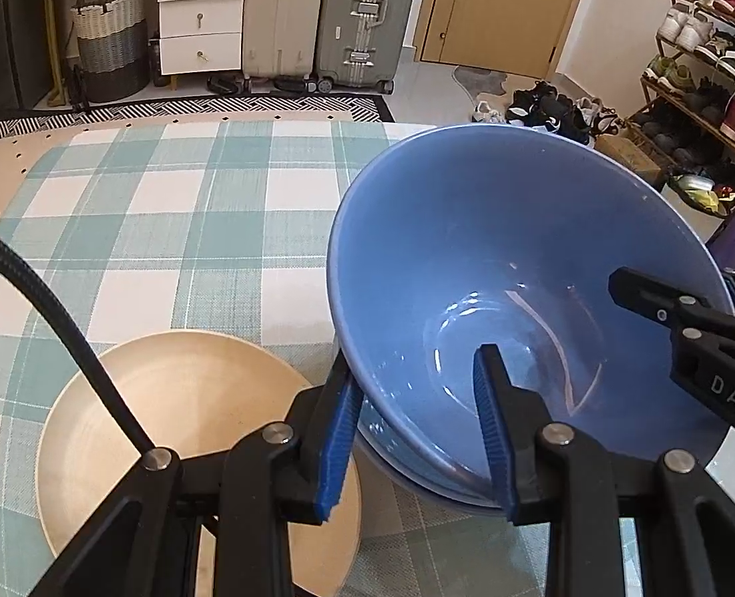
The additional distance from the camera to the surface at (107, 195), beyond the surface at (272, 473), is forty-eight centimetres.
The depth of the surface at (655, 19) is one hundred sixty-eight centimetres.
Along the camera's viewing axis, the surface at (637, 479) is six centimetres out.
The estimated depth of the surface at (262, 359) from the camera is thirty-seven centimetres.
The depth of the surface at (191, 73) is two hundred centimetres.
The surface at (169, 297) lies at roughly forty-six centimetres from the camera.
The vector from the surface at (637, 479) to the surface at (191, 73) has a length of two hundred sixty-one centimetres.
